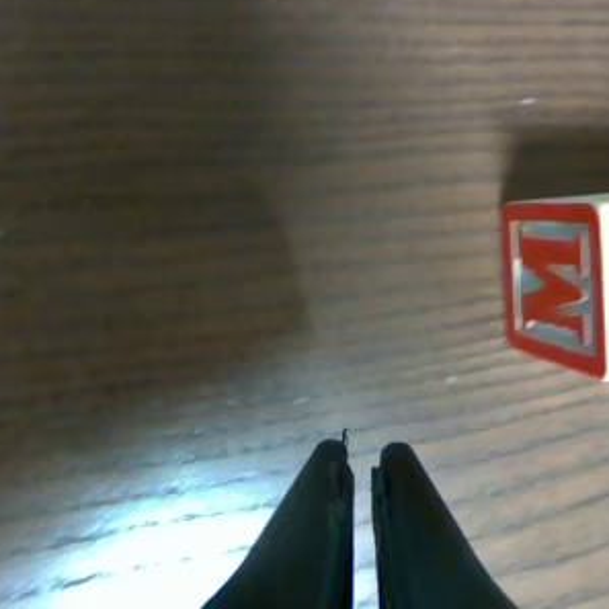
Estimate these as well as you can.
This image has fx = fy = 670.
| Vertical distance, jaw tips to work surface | 27 millimetres |
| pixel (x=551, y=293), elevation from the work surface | 16 millimetres |
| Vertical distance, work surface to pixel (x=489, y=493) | 0 millimetres |
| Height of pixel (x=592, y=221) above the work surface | 27 millimetres |
